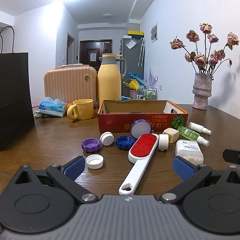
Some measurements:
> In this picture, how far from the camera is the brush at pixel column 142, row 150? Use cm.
Roughly 32.3 centimeters from the viewpoint.
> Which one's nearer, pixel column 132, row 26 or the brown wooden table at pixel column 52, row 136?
The nearer one is the brown wooden table at pixel column 52, row 136.
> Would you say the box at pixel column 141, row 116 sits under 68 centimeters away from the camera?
Yes
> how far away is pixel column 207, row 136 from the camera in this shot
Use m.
About 0.440 meters from the camera.
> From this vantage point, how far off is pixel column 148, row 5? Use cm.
Its depth is about 228.2 centimeters.
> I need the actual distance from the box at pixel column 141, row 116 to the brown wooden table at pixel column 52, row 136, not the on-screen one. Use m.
About 0.321 meters apart.
